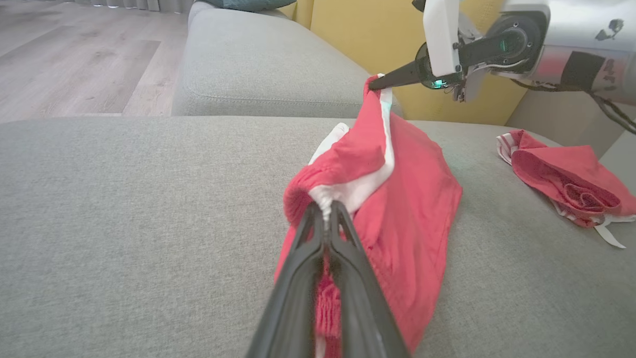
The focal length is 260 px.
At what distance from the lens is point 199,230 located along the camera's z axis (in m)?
0.198

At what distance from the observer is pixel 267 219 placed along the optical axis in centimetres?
21.7

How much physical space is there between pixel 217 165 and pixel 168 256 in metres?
0.111

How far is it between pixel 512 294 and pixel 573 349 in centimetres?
5.6

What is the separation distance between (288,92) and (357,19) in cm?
61.6

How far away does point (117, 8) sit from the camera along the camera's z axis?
104.12 inches

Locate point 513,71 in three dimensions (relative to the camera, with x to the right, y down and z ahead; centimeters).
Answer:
(16.5, -9.1, 20.9)

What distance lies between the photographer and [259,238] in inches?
7.90

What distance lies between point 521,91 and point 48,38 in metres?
2.536

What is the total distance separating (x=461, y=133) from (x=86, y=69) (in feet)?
5.690

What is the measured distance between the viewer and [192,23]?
3.594ft

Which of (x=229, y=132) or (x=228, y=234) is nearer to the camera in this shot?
(x=228, y=234)

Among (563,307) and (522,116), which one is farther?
(522,116)

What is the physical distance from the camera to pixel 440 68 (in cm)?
22.4

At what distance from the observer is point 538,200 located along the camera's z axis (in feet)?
1.015

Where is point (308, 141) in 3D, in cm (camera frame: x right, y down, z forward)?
(-1.2, -4.9, 33.6)

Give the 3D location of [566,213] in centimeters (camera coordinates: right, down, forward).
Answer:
(30.1, 4.1, 29.1)

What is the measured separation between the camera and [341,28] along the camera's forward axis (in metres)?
1.087

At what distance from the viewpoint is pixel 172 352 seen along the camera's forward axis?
13.6 centimetres

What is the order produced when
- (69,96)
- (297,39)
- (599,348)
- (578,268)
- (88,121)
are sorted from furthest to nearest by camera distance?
(69,96)
(297,39)
(88,121)
(578,268)
(599,348)

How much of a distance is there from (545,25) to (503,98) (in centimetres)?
59.2

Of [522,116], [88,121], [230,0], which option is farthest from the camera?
[230,0]
